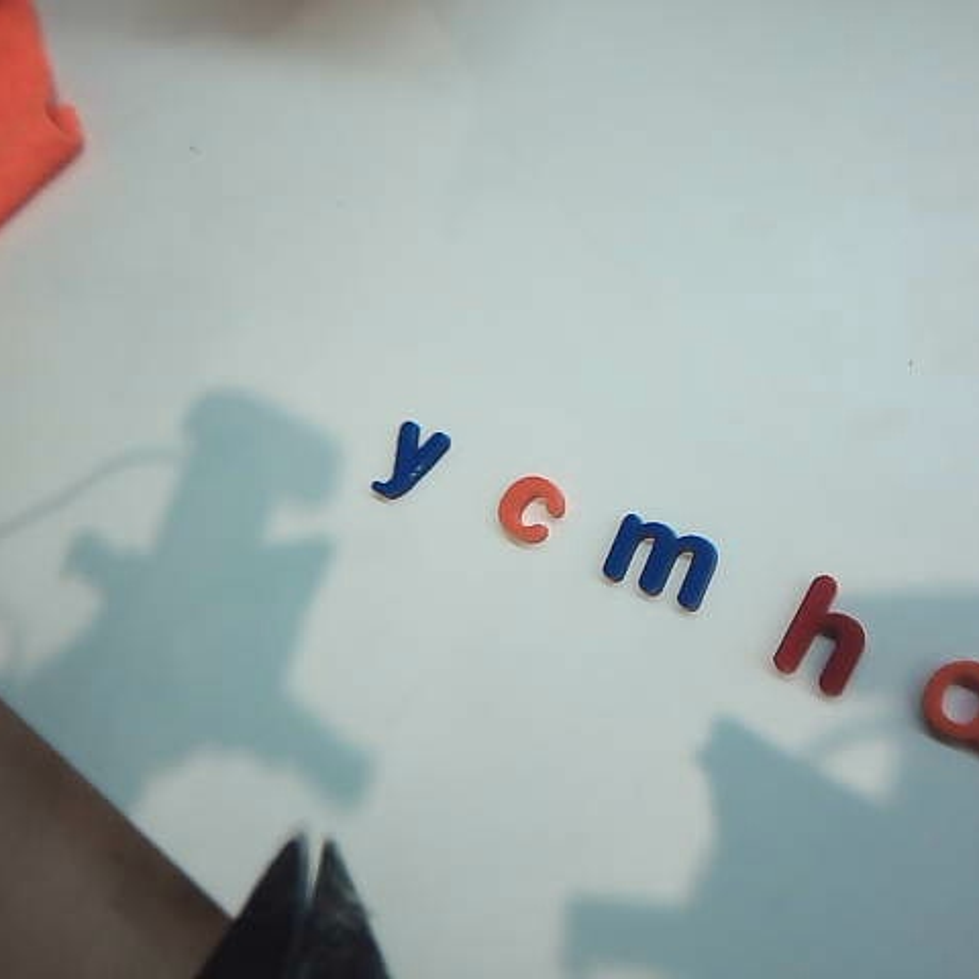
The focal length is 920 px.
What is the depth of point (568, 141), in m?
0.381
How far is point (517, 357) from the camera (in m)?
0.361
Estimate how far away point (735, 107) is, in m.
0.349
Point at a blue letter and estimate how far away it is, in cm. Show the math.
Location: (637, 531)
Edges: (649, 594), (672, 533)
Apparent span = sqrt((672 - 649)^2 + (594 - 533)^2) = 65 px
Real span ≈ 2.2 cm
Depth = focal length * real span / apparent span = 920 * 2.2 / 65 = 31.1 cm
